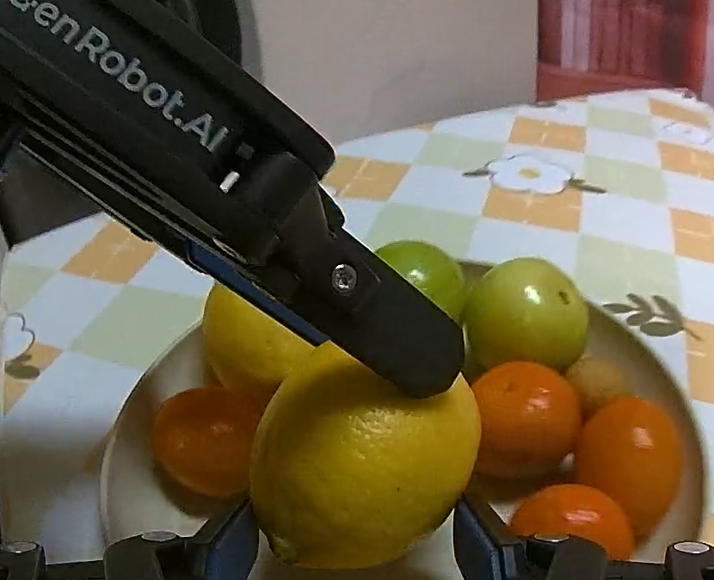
Of the surface at (200, 26) and the lemon at (365, 465), the one farther from the camera is the surface at (200, 26).
Of the surface at (568, 427) and the surface at (321, 371), the one farther from the camera is the surface at (568, 427).
Of the surface at (257, 454) and the surface at (592, 357), the one farther from the camera is the surface at (592, 357).
Of the surface at (44, 44) and the surface at (4, 489), the one farther from the camera is the surface at (4, 489).
distance from the lemon at (365, 465) to the surface at (44, 44) is roughly 10.2 cm
As the crow flies, the surface at (592, 357) to the surface at (200, 26) is 108.4 cm.
Measured in 3D, the distance from the surface at (321, 371) to the surface at (4, 489) is 16.3 cm.
